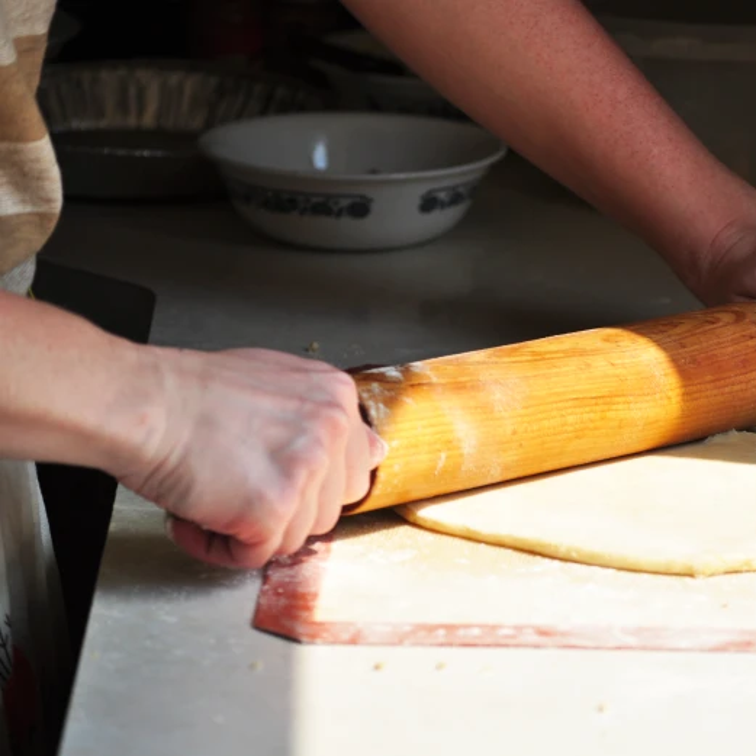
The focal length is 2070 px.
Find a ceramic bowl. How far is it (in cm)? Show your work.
Location: (351, 174)
Opposite edges: (221, 171), (482, 174)
Apparent span = sqrt((482 - 221)**2 + (174 - 171)**2) = 261 px
Real span ~ 20.1 cm
Distance from the camera = focal length * real span / apparent span = 2070 * 20.1 / 261 = 159.4 cm
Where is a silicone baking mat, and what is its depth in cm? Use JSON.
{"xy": [695, 613], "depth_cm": 103.9}
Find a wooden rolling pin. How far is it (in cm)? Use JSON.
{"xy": [573, 399], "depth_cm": 115.1}
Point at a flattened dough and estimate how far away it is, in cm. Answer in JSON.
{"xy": [682, 507], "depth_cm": 112.7}
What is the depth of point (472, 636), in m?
1.014
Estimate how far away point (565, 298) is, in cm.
150.3
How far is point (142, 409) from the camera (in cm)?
96.9
